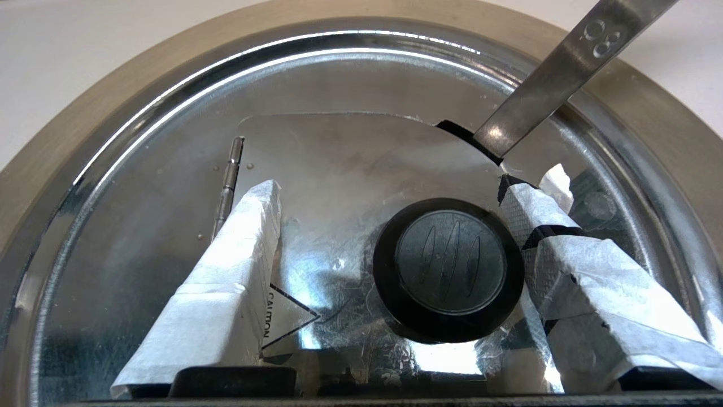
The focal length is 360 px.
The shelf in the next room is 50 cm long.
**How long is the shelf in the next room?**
The shelf in the next room is 50 cm long.

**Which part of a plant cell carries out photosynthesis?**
Photosynthesis takes place in the chloroplasts.

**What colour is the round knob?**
The round knob is black.

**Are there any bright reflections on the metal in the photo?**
Yes, the shiny metal shows bright reflections of light.

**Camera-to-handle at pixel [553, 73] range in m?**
0.127 meters.

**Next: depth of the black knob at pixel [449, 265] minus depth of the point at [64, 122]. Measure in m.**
-0.042 meters.

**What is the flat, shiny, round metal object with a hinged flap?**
a metal lid

